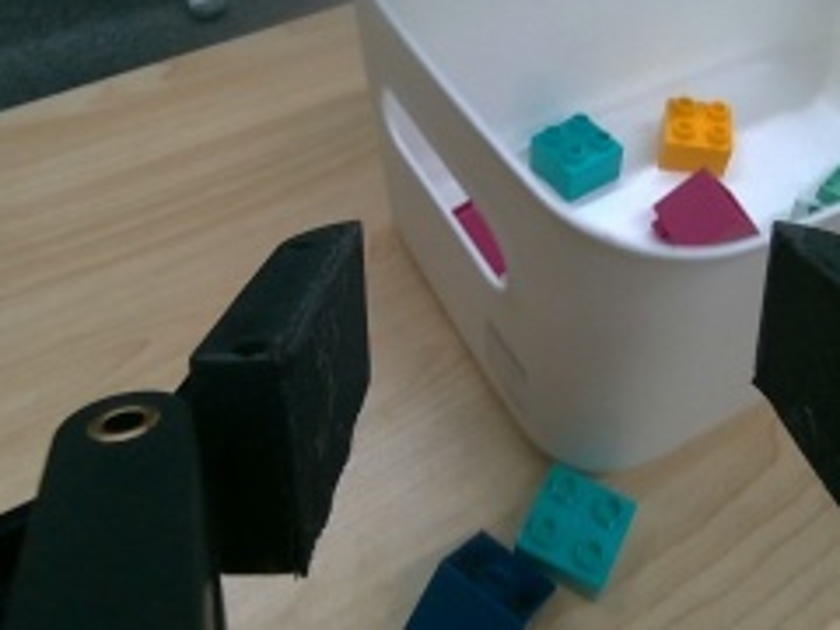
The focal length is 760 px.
The teal brick at pixel (579, 523) is approximately 3.3 cm in width.
The estimated depth of the dark blue brick at pixel (477, 596) from the camera is 22.6 cm.
The camera is separated from the magenta brick at pixel (701, 208) by 32.4 cm.
The photo places the orange brick at pixel (694, 134) at a depth of 35.9 cm.
The range from the camera to the white bin is 19.1 cm.
